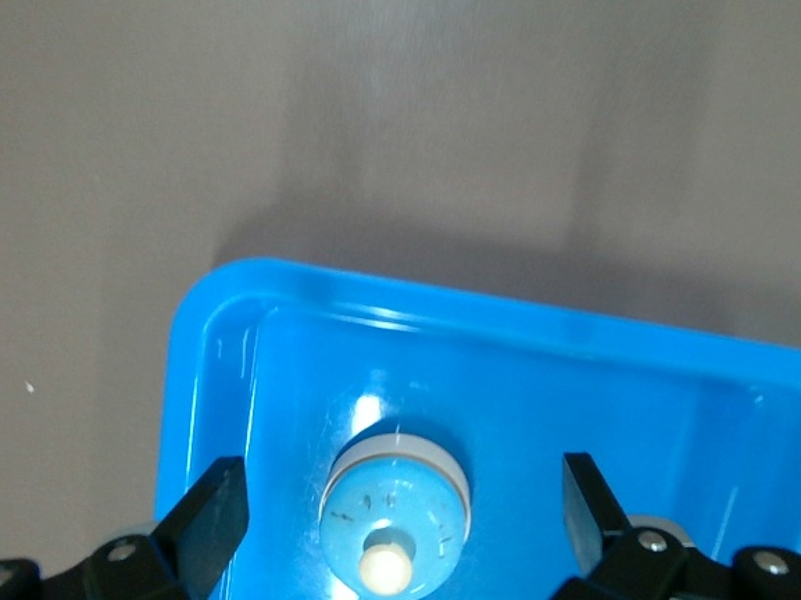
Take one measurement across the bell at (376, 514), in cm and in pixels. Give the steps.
Real size ≈ 6.1 cm
Edge pixels: (319, 514), (471, 514)
Size in pixels = 471 - 319 = 152 px
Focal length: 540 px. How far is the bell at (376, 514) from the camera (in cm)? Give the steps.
Distance = focal length * real size / size in pixels = 540 * 6.1 / 152 = 21.7 cm
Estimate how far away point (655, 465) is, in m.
0.23
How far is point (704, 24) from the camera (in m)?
0.20
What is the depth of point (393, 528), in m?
0.20
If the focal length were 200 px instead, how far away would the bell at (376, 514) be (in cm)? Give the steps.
Distance = focal length * real size / size in pixels = 200 * 6.1 / 152 = 8.0 cm
